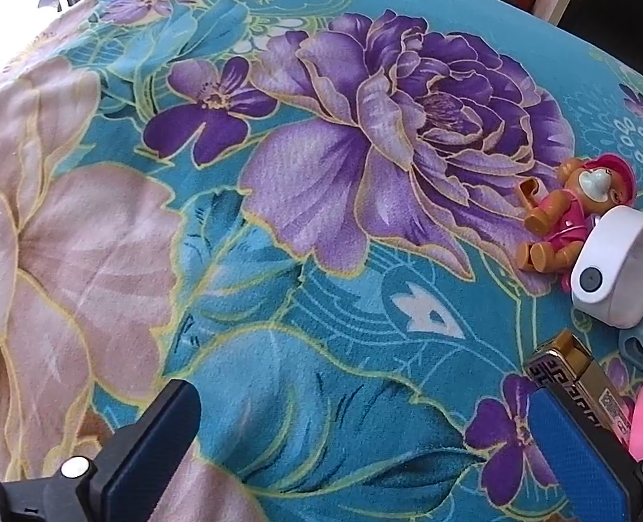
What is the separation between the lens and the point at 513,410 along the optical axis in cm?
12.6

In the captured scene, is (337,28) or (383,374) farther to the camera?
(337,28)

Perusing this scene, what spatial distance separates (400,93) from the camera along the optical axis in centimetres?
20.1

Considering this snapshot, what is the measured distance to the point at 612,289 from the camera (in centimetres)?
11.5

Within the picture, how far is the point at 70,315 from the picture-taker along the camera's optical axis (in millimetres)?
133

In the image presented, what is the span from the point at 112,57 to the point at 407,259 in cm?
21.5

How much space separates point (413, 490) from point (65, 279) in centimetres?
15.4

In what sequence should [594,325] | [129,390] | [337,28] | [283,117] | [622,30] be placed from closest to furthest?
[129,390] → [594,325] → [283,117] → [337,28] → [622,30]

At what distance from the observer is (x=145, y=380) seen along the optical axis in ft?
0.41

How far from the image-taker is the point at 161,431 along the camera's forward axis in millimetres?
89

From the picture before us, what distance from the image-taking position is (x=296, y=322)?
5.47 inches

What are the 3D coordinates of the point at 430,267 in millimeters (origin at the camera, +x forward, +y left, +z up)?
(153, -43, -3)

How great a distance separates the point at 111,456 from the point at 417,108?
202 mm

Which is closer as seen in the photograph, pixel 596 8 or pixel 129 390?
pixel 129 390

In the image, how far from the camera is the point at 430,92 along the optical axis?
0.672 feet

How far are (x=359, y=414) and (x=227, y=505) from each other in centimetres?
5.4

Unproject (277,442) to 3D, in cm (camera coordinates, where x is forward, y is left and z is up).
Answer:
(11.8, 1.5, -5.8)

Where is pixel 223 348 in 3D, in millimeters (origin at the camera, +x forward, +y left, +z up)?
(132, 34, -30)

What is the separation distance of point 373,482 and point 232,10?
288 millimetres

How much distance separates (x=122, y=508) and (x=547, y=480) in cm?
13.8

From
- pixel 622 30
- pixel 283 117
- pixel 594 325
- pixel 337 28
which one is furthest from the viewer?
pixel 622 30

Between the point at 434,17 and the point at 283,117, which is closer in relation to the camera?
the point at 283,117

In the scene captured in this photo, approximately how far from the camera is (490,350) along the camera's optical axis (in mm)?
137
